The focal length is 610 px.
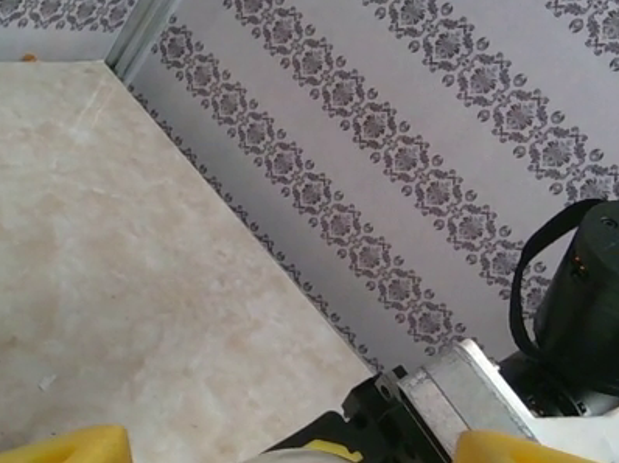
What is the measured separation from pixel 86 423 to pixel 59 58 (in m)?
0.552

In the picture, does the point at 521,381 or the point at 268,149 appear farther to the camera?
the point at 268,149

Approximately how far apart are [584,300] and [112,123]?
0.689m

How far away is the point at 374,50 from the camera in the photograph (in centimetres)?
76.6

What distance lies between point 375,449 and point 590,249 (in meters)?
0.109

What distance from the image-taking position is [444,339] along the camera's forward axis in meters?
0.818

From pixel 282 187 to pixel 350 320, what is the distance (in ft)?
0.700

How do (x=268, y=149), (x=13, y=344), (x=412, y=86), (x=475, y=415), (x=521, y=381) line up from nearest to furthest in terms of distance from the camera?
1. (x=475, y=415)
2. (x=521, y=381)
3. (x=13, y=344)
4. (x=412, y=86)
5. (x=268, y=149)

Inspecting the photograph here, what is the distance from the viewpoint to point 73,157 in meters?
0.701

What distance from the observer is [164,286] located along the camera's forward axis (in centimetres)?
65.7

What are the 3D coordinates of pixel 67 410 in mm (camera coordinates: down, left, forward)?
(147, 198, 492)

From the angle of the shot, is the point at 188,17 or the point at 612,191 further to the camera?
the point at 188,17

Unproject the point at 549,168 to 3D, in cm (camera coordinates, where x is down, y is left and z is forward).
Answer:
(-7.2, -27.5, 70.9)

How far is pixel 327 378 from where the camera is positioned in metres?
0.728

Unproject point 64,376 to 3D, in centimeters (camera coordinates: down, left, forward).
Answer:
(12.3, 20.8, 51.1)

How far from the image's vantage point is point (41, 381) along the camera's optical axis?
494mm

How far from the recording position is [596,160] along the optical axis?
0.685m

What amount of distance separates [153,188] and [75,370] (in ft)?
0.966

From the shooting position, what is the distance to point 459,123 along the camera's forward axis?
74.2 cm

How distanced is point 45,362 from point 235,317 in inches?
9.22

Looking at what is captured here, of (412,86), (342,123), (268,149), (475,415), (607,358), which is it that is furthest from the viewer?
(268,149)

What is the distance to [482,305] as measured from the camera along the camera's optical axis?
784mm

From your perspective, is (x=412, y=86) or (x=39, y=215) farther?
(x=412, y=86)
